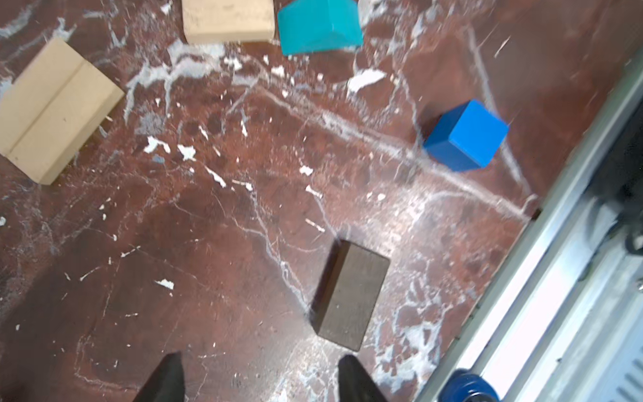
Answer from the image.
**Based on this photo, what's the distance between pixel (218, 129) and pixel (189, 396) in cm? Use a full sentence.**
Pixel (218, 129) and pixel (189, 396) are 16.7 centimeters apart.

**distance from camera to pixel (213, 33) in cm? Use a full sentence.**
The image puts pixel (213, 33) at a depth of 20.1 centimeters.

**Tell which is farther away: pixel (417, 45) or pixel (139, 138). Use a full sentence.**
Comparing pixel (417, 45) with pixel (139, 138), the object at greater depth is pixel (417, 45).

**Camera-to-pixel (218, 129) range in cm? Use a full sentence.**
Seen from the camera, pixel (218, 129) lies at a depth of 21.4 centimeters.

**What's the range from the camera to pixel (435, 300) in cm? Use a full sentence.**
Pixel (435, 300) appears at a camera distance of 24.7 centimeters.

